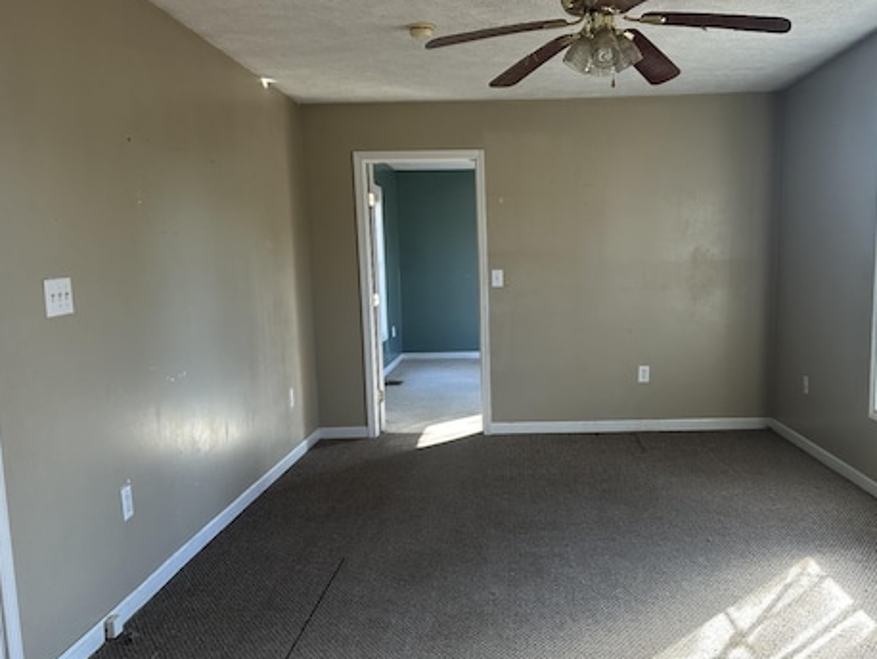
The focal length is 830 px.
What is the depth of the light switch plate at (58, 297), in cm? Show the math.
Opposite edges: (59, 277), (59, 317)
Physical span ≈ 12.7 cm
Span in pixels = 317 − 277 = 40 px
Distance = focal length × physical span ÷ span in pixels = 830 × 12.7 ÷ 40 = 263.5 cm
